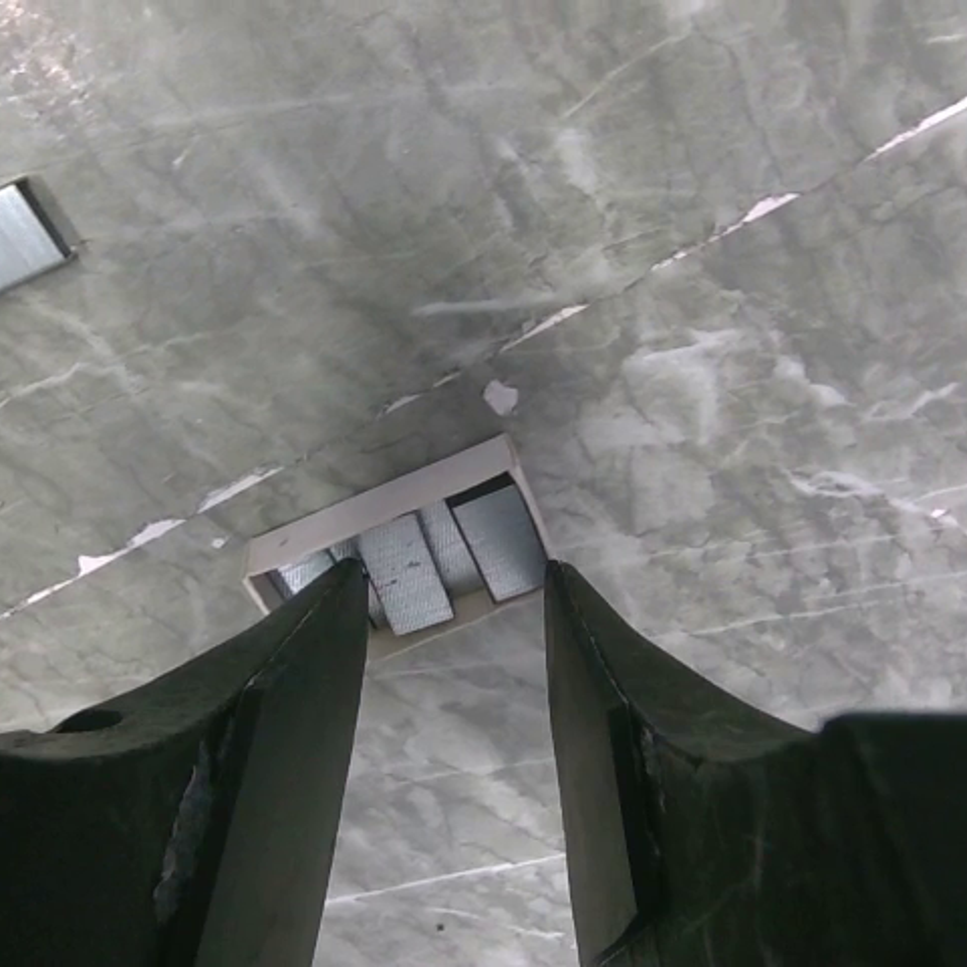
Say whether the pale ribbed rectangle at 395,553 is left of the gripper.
yep
